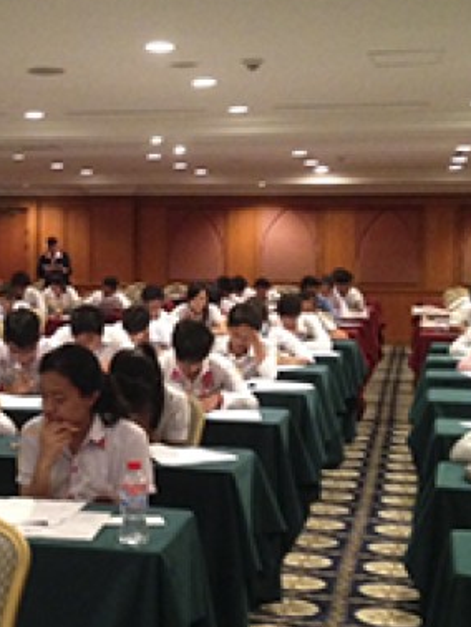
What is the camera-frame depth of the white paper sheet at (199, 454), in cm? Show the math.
Opposite edges: (150, 453), (237, 460)
True size across the view: about 34.4 cm
Size in pixels = sqrt((237 - 150)^2 + (460 - 453)^2) = 87 px
Focal length: about 1180 px
Distance = focal length * true size / size in pixels = 1180 * 34.4 / 87 = 466.6 cm
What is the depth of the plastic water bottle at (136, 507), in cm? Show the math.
Opposite edges: (136, 459), (132, 546)
True size across the view: about 25.9 cm
Size in pixels = sqrt((136 - 132)^2 + (546 - 459)^2) = 87 px
Distance = focal length * true size / size in pixels = 1180 * 25.9 / 87 = 351.3 cm
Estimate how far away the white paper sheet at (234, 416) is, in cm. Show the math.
Opposite edges: (205, 416), (262, 416)
True size across the view: about 27.8 cm
Size in pixels = 262 - 205 = 57 px
Distance = focal length * true size / size in pixels = 1180 * 27.8 / 57 = 575.5 cm
